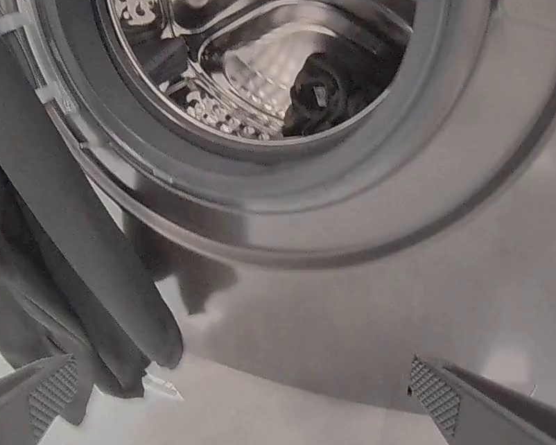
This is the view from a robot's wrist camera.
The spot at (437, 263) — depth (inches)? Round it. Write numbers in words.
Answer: ten inches
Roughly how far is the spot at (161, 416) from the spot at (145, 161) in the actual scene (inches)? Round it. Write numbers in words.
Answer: fourteen inches
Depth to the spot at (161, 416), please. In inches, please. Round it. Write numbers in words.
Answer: eighteen inches
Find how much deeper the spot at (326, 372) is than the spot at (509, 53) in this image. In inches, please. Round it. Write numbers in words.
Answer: nine inches
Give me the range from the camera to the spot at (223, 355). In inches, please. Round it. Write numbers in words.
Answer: eighteen inches
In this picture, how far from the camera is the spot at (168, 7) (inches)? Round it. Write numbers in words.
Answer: twenty inches
